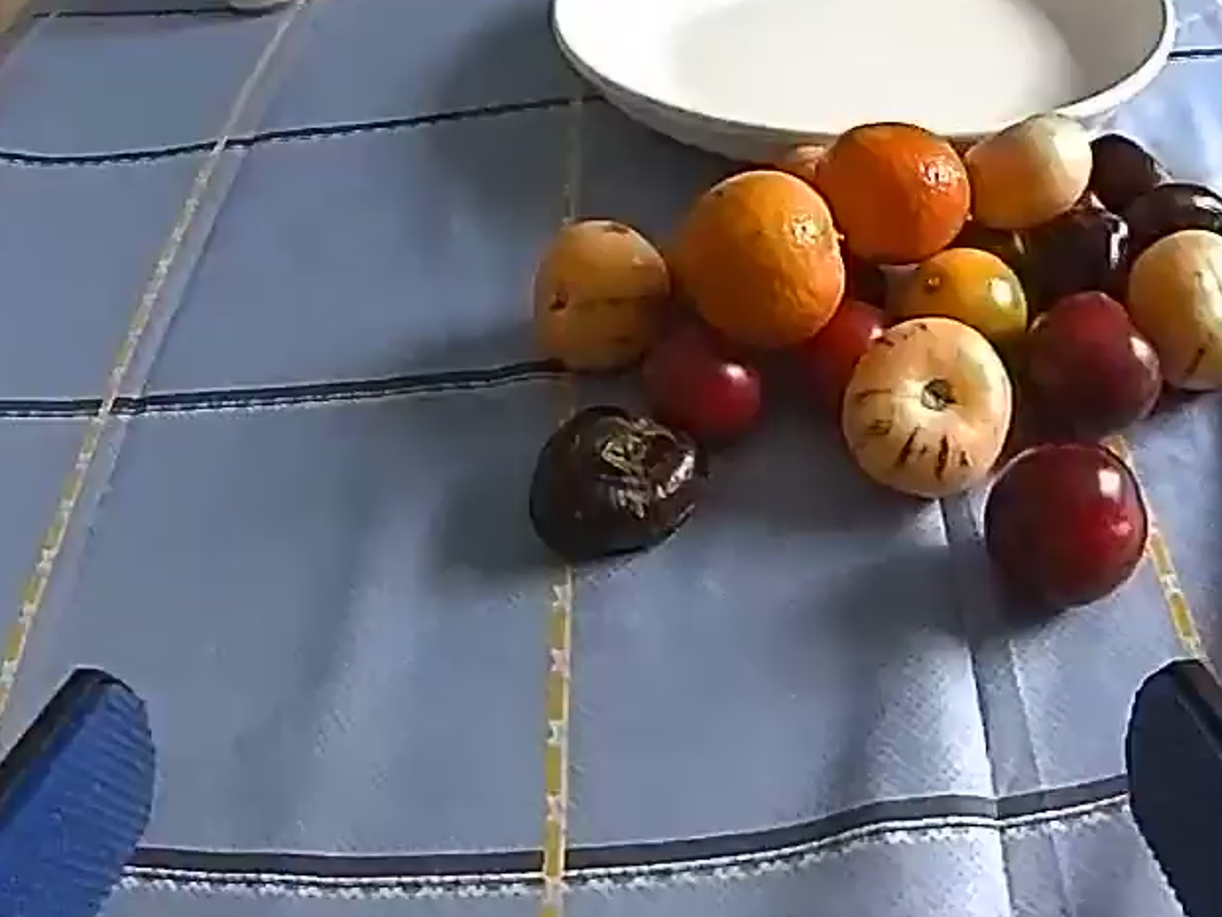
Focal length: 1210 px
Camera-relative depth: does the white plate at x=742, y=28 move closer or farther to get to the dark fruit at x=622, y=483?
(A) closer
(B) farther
(A)

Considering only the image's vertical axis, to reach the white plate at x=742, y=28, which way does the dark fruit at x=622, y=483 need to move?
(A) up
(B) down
(A)

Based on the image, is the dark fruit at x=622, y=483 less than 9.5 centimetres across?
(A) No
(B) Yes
(B)

